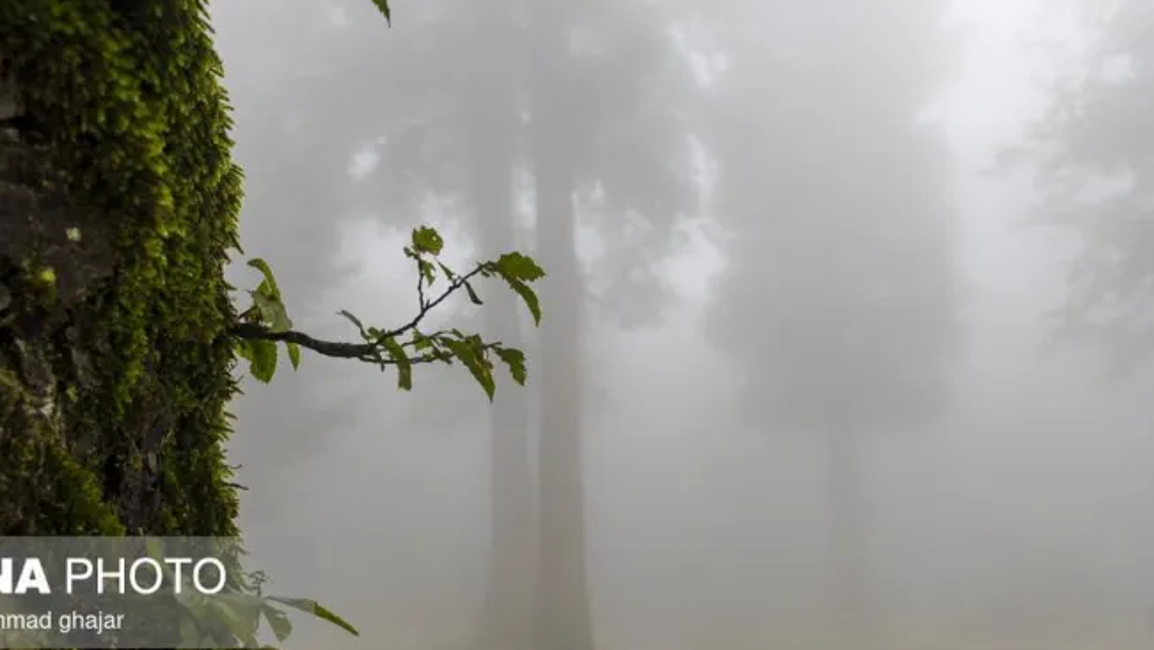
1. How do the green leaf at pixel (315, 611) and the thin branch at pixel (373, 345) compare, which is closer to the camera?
green leaf
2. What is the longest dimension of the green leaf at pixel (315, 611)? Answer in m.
0.061
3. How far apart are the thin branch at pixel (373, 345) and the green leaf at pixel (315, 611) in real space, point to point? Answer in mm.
224
